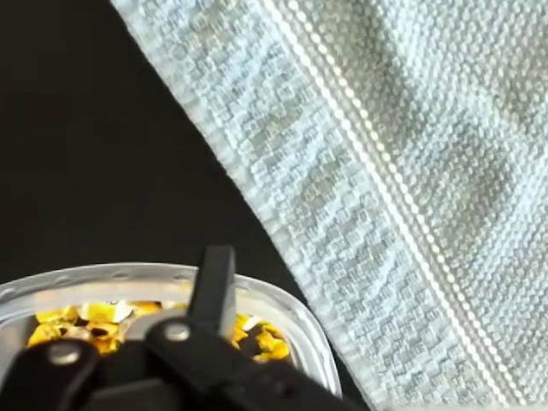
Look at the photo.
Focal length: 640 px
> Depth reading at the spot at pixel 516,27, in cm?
25.9 cm
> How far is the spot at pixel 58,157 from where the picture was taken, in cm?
28.6 cm
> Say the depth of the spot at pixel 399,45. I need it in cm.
25.9 cm
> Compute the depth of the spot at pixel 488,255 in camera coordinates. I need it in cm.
28.9 cm
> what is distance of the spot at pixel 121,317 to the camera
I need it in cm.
27.7 cm
